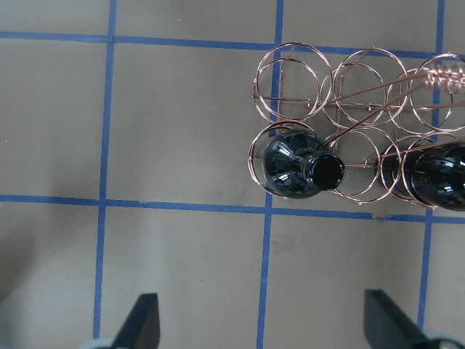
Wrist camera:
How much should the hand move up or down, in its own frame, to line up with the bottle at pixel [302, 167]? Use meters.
0.055 m up
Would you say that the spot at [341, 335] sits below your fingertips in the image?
yes
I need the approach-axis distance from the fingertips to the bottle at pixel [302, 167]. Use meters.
0.101 m
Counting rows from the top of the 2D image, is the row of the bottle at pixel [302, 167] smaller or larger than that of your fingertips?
smaller
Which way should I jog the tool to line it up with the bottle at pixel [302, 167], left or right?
right
